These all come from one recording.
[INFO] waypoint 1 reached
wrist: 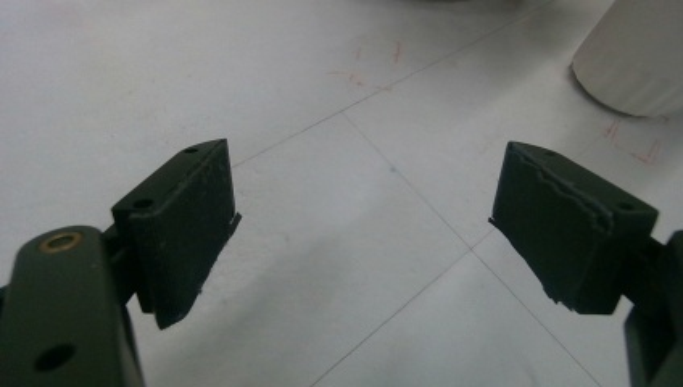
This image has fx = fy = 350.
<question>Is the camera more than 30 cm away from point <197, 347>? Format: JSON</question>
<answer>{"value": false}</answer>
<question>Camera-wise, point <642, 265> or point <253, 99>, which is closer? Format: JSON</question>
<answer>{"value": "point <642, 265>"}</answer>
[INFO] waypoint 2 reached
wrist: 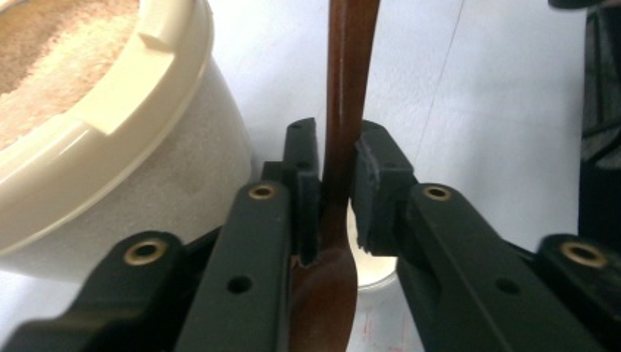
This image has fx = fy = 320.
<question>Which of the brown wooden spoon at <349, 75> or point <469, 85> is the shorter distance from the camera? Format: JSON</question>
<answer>{"value": "brown wooden spoon at <349, 75>"}</answer>
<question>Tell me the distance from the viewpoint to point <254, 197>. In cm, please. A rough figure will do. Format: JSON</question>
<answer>{"value_cm": 8}</answer>
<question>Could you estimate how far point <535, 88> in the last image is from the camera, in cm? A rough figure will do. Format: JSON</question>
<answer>{"value_cm": 26}</answer>
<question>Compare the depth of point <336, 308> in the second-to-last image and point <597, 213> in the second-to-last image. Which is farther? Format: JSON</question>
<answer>{"value": "point <336, 308> in the second-to-last image"}</answer>
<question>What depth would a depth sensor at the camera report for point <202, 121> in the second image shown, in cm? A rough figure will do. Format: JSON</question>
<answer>{"value_cm": 17}</answer>
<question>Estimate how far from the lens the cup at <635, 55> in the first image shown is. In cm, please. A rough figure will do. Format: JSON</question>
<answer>{"value_cm": 17}</answer>
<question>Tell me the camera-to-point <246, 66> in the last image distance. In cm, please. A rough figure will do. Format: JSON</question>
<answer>{"value_cm": 34}</answer>
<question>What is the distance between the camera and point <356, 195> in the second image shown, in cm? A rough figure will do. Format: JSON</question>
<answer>{"value_cm": 10}</answer>
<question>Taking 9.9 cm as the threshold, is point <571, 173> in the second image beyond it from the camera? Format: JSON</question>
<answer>{"value": true}</answer>
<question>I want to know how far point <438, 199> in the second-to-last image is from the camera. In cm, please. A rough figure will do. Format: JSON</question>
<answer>{"value_cm": 16}</answer>
